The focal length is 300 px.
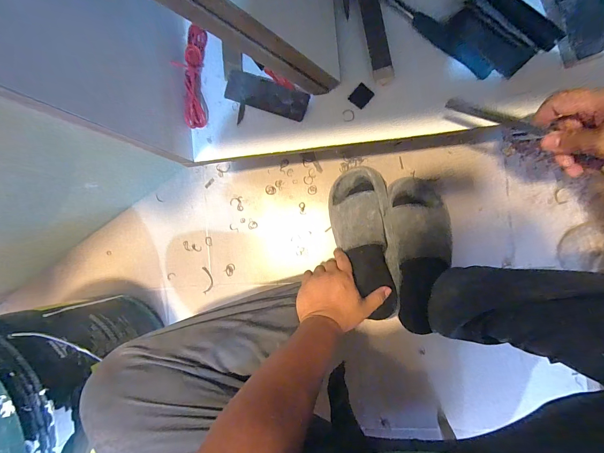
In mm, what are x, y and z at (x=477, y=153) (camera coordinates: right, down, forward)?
(332, -138, 568)

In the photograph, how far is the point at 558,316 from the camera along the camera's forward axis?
366 millimetres

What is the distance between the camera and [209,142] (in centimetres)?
47.1

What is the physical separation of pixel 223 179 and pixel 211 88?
206 millimetres

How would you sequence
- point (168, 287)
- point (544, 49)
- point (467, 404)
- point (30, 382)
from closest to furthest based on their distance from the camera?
point (30, 382) < point (544, 49) < point (467, 404) < point (168, 287)

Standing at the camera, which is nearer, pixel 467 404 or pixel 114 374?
pixel 114 374

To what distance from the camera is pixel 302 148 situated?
45.5cm

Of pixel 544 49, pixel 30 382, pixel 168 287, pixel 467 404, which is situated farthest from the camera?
pixel 168 287

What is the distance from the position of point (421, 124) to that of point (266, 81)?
23.9 cm

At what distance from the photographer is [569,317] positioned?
14.04 inches

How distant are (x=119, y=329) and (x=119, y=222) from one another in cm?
25.0

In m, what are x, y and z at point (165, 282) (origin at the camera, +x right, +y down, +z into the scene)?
(-0.301, 0.123, 0.663)

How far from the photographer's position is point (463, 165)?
571 mm

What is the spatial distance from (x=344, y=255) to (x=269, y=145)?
8.49 inches

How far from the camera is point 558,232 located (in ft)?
1.816

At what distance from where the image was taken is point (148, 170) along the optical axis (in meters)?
0.650

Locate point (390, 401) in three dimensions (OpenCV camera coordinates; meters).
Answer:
(0.177, 0.350, 0.600)

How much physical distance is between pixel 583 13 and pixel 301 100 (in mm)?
380

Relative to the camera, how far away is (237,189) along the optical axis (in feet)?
2.086

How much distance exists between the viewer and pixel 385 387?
60.3cm

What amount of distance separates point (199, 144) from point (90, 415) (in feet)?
1.261

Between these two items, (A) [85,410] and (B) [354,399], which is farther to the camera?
(B) [354,399]

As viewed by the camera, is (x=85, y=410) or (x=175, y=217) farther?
(x=175, y=217)
